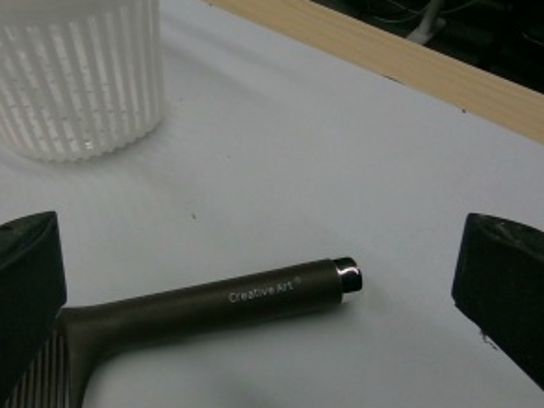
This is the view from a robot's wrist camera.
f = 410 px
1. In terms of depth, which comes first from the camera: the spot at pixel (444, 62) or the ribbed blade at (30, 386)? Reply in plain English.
Between the ribbed blade at (30, 386) and the spot at pixel (444, 62), the nearer to the camera turns out to be the ribbed blade at (30, 386).
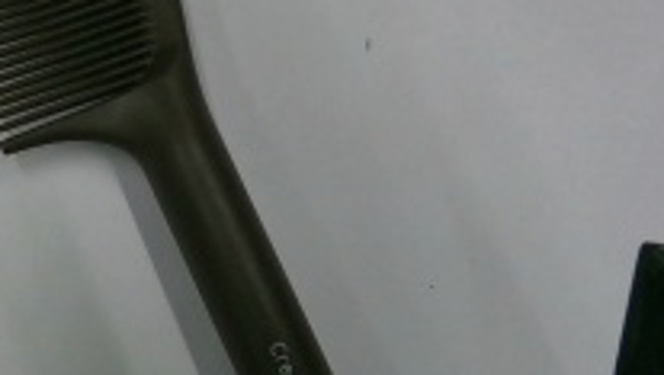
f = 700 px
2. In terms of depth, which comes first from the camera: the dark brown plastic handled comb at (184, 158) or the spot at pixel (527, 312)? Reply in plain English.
Between the spot at pixel (527, 312) and the dark brown plastic handled comb at (184, 158), the nearer to the camera turns out to be the dark brown plastic handled comb at (184, 158).
